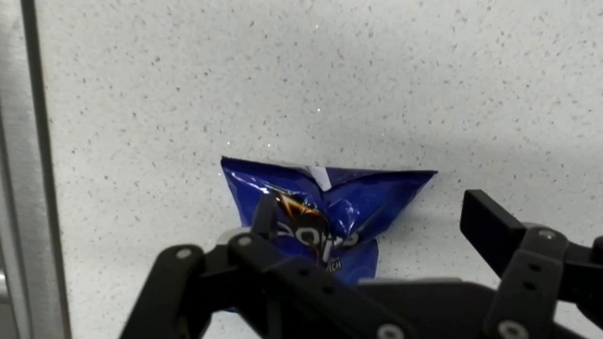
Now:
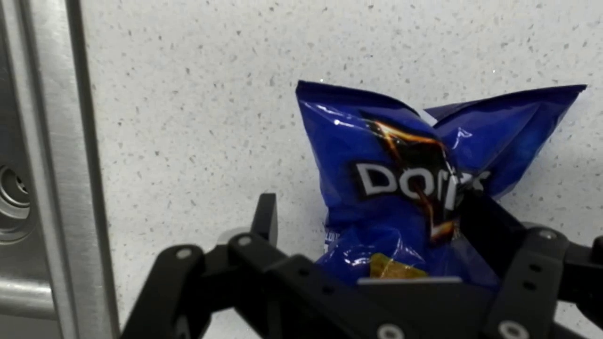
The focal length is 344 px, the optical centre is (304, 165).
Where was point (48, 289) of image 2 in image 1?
[3, 277]
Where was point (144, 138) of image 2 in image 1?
[95, 165]
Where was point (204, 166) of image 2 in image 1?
[147, 190]
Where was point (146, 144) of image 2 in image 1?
[96, 170]
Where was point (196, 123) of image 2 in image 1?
[140, 156]
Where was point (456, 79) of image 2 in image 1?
[349, 139]
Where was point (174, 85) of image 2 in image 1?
[122, 125]
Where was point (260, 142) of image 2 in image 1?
[194, 175]
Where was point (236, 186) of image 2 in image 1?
[174, 207]
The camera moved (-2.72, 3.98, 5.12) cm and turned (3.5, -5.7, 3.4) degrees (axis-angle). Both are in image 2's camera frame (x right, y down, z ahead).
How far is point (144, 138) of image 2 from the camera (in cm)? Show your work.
In image 1: (95, 165)
Lens distortion: small
Corrected for the turn = (95, 165) rotated by (-3.5, 5.7, -3.4) degrees = (140, 196)
Parallax in y = 196 - 138 = 58 px
Pixels from centre = 196 - 165 = 31 px
Depth = (focal length * move down - pixels from centre * move ahead) / parallax = (344 * 3.98 - 31 * 5.12) / 58 = (1369.12 - 158.72) / 58 = 1210.4 / 58 = 20.9 cm
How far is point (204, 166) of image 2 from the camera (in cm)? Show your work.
In image 1: (147, 190)
Lens distortion: small
Corrected for the turn = (147, 190) rotated by (-3.5, 5.7, -3.4) degrees = (188, 218)
Parallax in y = 218 - 166 = 52 px
Pixels from centre = 218 - 165 = 53 px
Depth = (focal length * move down - pixels from centre * move ahead) / parallax = (344 * 3.98 - 53 * 5.12) / 52 = (1369.12 - 271.36) / 52 = 1097.76 / 52 = 21.1 cm
